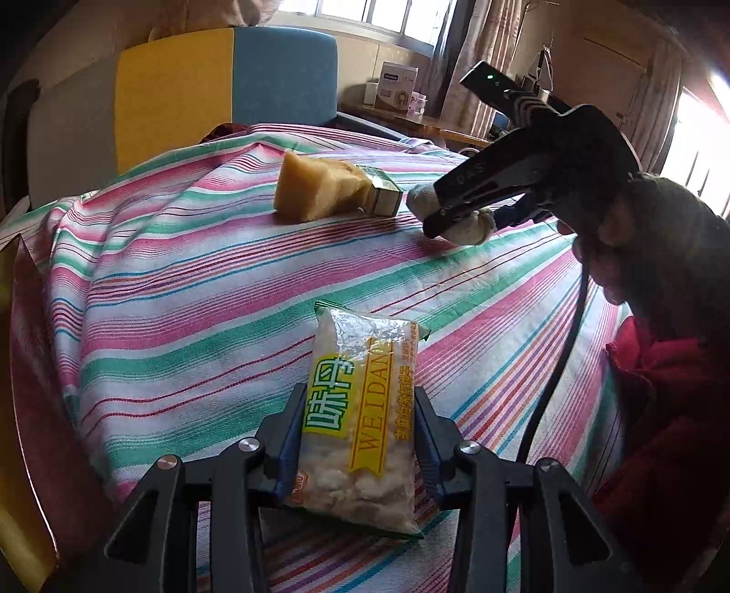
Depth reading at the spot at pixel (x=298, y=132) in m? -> 0.385
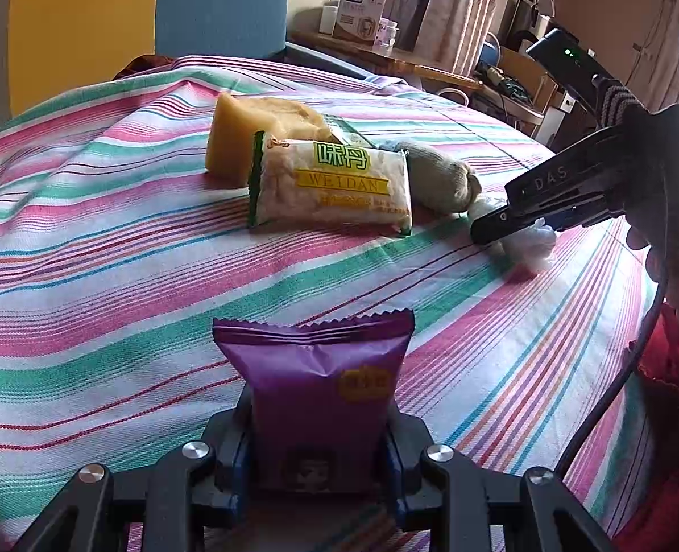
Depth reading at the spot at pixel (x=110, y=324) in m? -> 0.120
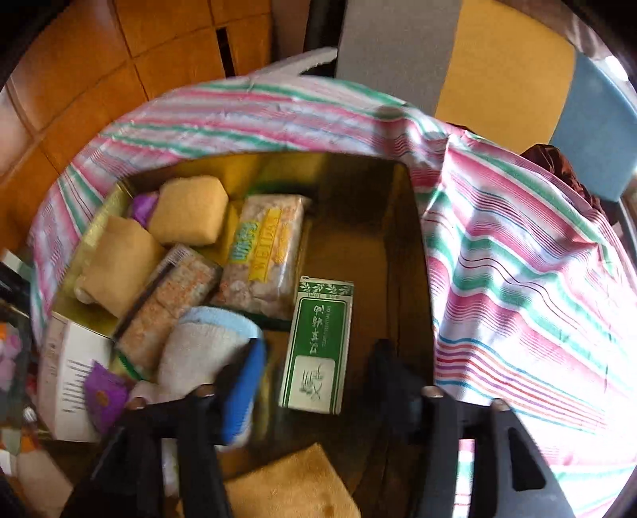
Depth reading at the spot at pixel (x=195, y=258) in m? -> 0.162
